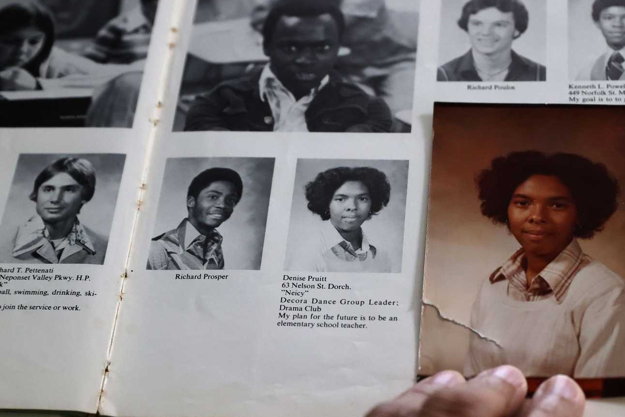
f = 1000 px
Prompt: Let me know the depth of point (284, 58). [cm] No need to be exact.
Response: 41

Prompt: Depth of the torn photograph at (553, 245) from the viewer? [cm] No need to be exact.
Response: 36

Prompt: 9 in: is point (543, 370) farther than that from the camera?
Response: yep

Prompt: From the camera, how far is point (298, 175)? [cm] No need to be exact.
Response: 39

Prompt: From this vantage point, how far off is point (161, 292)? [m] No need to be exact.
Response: 0.37

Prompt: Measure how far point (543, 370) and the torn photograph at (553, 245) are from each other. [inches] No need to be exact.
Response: 2

